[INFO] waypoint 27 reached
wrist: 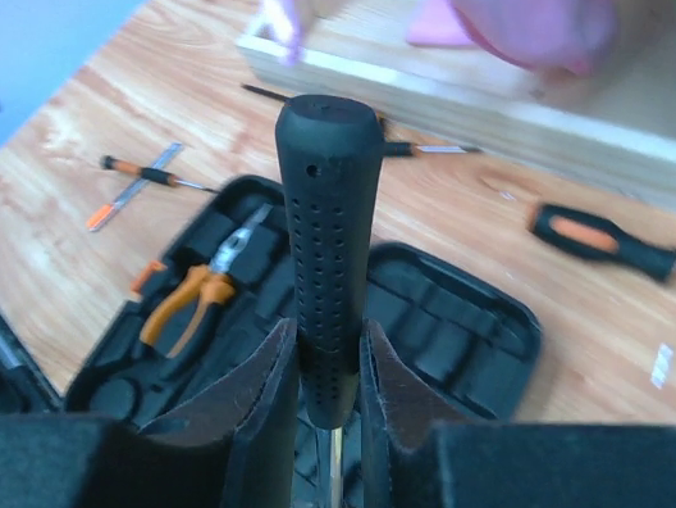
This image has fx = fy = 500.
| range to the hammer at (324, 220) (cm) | 10.7 |
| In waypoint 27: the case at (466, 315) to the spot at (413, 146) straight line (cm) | 15.5 |
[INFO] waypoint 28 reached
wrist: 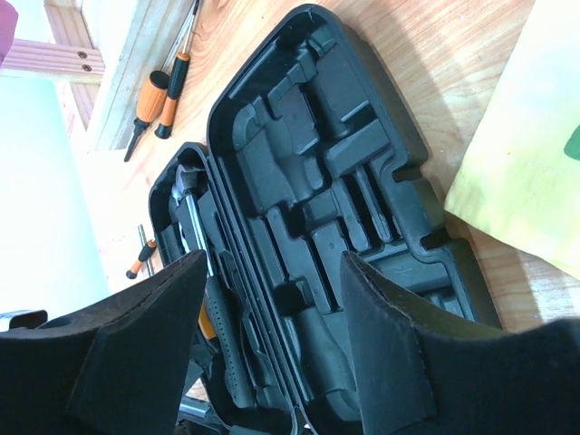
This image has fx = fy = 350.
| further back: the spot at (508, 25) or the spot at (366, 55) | spot at (366, 55) |
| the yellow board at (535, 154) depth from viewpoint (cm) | 14.1 |
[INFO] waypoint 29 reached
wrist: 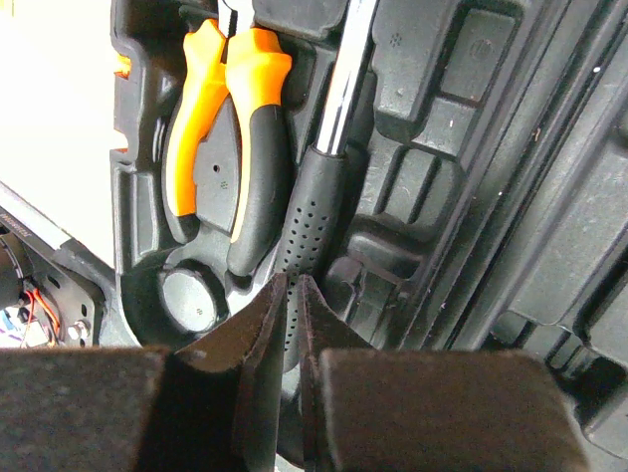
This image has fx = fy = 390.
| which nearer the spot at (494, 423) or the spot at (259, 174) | spot at (494, 423) |
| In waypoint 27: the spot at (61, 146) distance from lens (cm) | 60.1 |
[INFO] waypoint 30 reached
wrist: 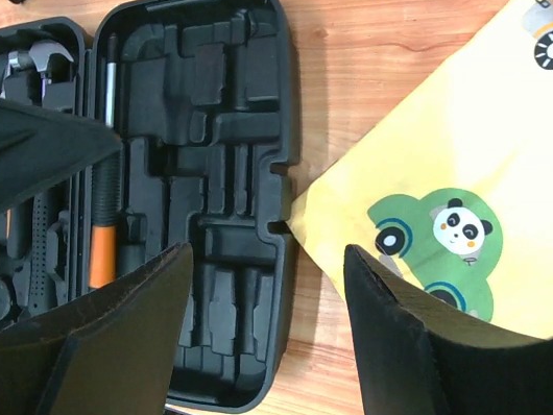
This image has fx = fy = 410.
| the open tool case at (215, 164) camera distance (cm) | 25.0 |
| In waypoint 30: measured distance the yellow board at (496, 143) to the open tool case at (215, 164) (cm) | 15.6 |
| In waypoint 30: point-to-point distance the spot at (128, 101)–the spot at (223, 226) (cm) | 11.7 |
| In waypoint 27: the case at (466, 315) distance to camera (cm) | 34.1 |
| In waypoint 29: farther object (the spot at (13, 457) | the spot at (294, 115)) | spot at (294, 115) |
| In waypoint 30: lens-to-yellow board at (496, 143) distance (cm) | 20.1 |
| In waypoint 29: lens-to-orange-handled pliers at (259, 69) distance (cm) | 12.7 |
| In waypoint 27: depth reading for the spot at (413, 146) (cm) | 41.7 |
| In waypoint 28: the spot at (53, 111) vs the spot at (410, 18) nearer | spot at (410, 18) |
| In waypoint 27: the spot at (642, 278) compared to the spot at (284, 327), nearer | spot at (284, 327) |
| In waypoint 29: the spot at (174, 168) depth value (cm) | 16.0 |
